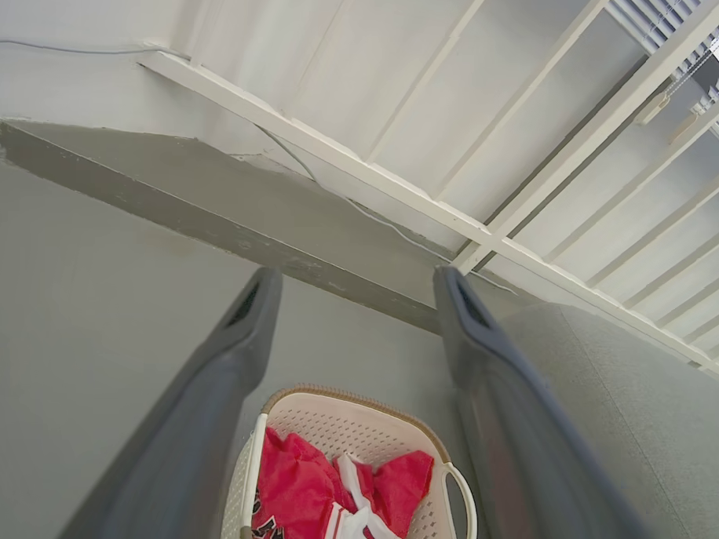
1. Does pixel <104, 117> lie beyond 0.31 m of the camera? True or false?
true
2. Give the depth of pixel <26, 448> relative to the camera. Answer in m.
Looking through the camera, pixel <26, 448> is about 0.394 m away.
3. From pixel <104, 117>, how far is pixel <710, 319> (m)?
The vector from pixel <104, 117> to pixel <710, 319> has a length of 1.808 m.
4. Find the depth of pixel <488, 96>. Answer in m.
Seen from the camera, pixel <488, 96> lies at a depth of 0.987 m.
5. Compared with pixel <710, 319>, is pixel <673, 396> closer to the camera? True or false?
true
